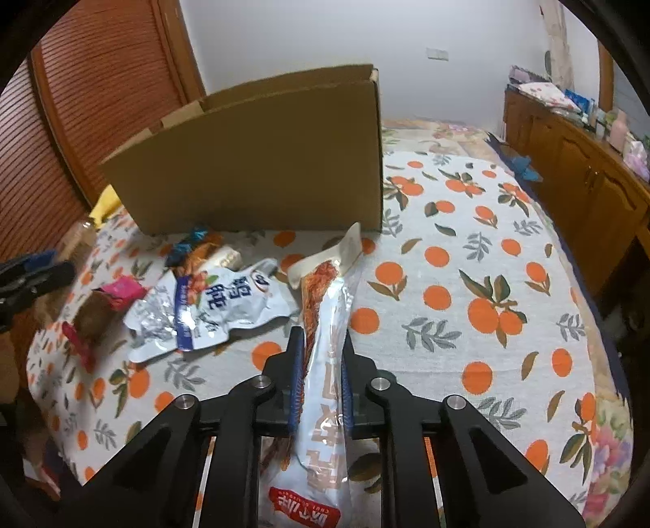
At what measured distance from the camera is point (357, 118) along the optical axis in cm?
13.2

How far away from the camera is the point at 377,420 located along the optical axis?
65 millimetres

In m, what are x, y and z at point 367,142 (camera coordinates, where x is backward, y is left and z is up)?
(-0.144, -0.031, 0.081)

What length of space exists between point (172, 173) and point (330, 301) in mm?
185

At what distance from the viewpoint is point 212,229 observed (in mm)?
243

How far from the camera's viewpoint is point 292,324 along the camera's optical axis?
0.161 meters

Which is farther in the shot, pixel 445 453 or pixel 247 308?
pixel 247 308

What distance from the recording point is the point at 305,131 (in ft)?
0.477

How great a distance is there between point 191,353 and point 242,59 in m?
2.222

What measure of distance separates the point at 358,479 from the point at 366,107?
0.205 m

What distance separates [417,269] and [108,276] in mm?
349

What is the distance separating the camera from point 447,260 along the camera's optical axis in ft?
0.567

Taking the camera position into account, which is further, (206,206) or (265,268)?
(206,206)

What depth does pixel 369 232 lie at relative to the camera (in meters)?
0.206

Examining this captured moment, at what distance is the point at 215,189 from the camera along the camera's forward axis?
198 mm

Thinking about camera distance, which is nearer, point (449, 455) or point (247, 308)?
point (449, 455)

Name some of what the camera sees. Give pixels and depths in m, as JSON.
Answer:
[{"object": "box", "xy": [259, 162], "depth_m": 0.170}, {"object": "blue-and-white pouch", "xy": [228, 305], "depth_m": 0.160}, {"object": "pink-wrapped snack", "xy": [122, 291], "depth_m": 0.210}, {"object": "long white meat-snack pouch", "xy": [325, 284], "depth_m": 0.133}]

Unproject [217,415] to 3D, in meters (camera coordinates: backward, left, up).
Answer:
(-0.064, 0.032, -0.046)
